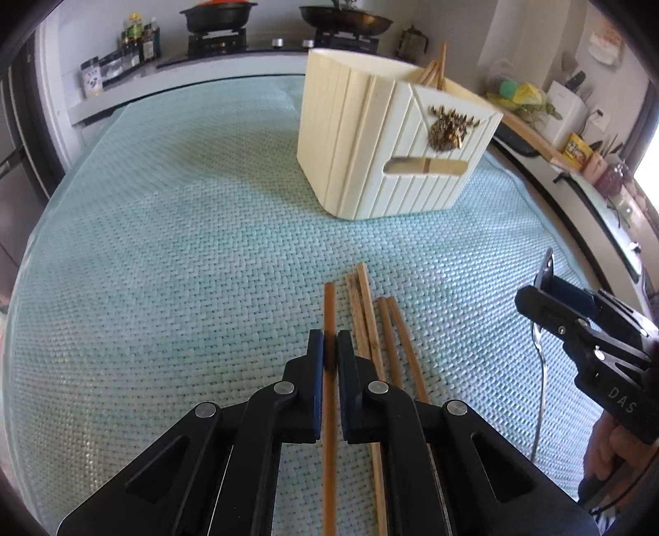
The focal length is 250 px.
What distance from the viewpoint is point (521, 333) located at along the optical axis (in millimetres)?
181

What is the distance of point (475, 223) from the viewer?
9.94 inches

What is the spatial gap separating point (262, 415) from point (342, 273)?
0.441 feet

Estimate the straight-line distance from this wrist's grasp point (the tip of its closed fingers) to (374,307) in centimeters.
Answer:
5.5

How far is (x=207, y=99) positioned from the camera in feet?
1.17

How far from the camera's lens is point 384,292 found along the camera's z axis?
18.3cm

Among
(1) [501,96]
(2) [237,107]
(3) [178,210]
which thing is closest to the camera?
(3) [178,210]

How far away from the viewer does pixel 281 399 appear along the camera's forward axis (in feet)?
0.23

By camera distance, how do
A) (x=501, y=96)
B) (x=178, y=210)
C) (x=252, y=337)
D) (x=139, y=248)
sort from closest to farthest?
(x=252, y=337), (x=139, y=248), (x=178, y=210), (x=501, y=96)

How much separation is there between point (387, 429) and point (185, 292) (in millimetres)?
156

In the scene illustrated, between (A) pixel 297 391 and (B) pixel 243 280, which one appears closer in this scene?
(A) pixel 297 391

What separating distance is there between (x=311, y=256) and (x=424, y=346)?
0.10 metres

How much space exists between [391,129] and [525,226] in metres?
0.28

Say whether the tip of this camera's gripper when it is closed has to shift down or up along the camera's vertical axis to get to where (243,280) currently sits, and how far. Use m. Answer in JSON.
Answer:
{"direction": "up", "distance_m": 0.029}

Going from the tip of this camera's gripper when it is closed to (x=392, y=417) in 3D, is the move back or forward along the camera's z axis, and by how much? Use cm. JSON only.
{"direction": "back", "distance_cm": 6.8}

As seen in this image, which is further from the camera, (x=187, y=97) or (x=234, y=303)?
(x=187, y=97)

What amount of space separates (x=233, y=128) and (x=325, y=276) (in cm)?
26.4

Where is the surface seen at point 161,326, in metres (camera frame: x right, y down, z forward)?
(-0.112, 0.036, 0.143)

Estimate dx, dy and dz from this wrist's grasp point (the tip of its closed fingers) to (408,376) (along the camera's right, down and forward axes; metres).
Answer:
(0.052, 0.031, 0.018)

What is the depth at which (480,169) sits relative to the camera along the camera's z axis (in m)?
0.34

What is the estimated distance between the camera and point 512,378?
15.6 cm

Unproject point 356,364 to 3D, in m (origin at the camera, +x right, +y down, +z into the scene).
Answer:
(0.011, 0.035, 0.094)

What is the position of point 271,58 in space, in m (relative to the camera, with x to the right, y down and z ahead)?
(-0.128, -0.486, 0.415)

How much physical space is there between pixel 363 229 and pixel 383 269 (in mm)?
43

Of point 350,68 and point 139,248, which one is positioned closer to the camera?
point 350,68

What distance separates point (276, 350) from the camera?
15.0 centimetres

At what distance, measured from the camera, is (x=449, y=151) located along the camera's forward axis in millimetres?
180
